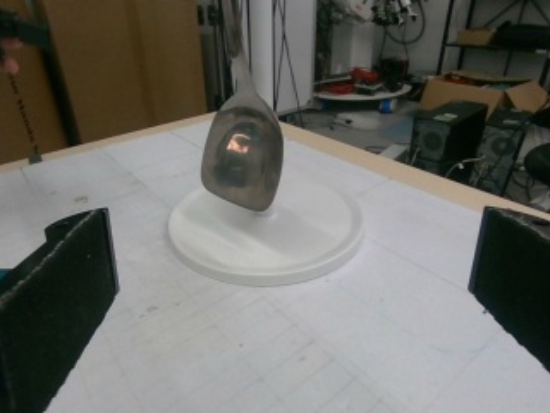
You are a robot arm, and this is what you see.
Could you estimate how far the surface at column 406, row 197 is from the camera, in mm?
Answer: 452 millimeters
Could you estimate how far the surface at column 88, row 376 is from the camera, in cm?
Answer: 24.5 centimeters
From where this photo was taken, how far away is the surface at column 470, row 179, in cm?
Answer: 178.9 centimeters
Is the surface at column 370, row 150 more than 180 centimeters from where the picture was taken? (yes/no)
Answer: yes
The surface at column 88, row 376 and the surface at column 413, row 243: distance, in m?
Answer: 0.301 meters
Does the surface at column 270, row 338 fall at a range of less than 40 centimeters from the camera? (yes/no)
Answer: yes
